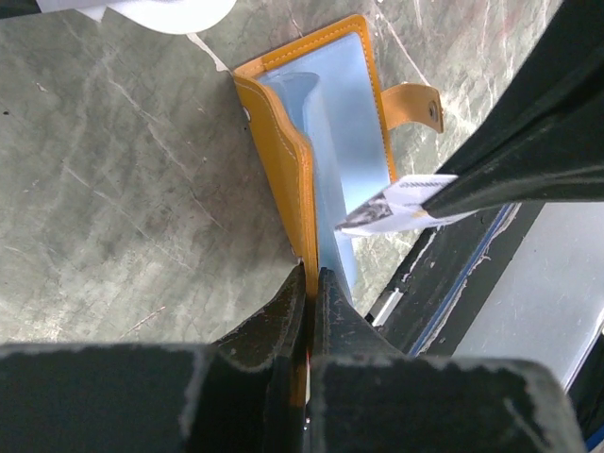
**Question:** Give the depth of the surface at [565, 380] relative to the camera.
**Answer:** 23.7 in

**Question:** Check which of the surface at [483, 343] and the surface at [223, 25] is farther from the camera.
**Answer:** the surface at [483, 343]

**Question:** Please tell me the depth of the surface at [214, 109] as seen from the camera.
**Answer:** 6.6 in

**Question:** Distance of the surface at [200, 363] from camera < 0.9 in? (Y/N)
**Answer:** N

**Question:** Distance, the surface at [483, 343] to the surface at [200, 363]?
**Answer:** 15.7 in

